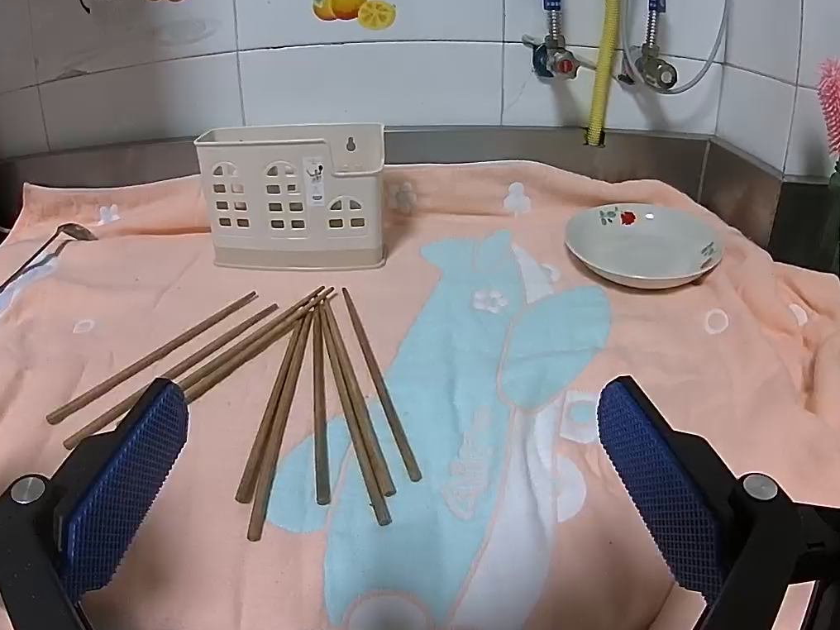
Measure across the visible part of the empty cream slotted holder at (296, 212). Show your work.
Real span: about 19.5 cm
Opposite edges: (204, 201), (385, 194)
Span in the image = sqrt((385 - 204)^2 + (201 - 194)^2) = 181 px
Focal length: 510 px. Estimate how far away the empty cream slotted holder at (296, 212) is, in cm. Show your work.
Depth = focal length * real span / span in the image = 510 * 19.5 / 181 = 54.9 cm
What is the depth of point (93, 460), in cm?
7.2
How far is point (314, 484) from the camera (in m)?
0.29
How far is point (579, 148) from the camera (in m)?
0.62
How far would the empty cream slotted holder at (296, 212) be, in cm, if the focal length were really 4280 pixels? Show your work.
Depth = focal length * real span / span in the image = 4280 * 19.5 / 181 = 461.1 cm
